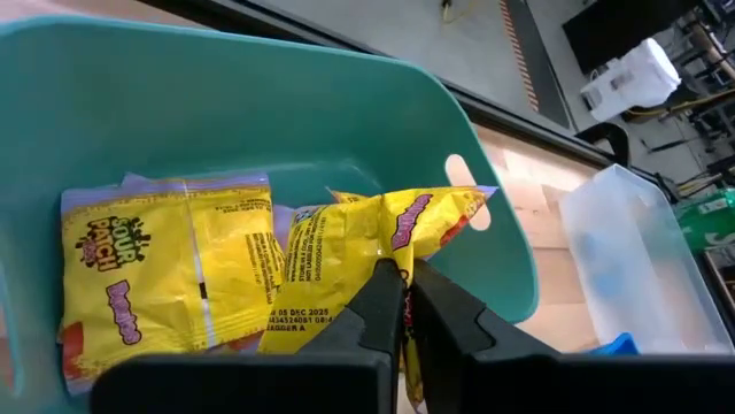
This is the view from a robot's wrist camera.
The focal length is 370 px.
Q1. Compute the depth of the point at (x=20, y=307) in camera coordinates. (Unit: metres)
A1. Maybe 0.119 m.

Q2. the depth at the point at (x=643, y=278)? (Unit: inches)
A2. Approximately 12.8 in.

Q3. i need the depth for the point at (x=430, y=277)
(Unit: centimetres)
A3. It's roughly 9.1 cm from the lens.

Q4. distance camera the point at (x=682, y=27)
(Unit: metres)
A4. About 3.784 m.

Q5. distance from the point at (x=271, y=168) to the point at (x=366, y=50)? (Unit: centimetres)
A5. My estimate is 14.0 cm.

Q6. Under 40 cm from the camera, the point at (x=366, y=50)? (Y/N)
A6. Y

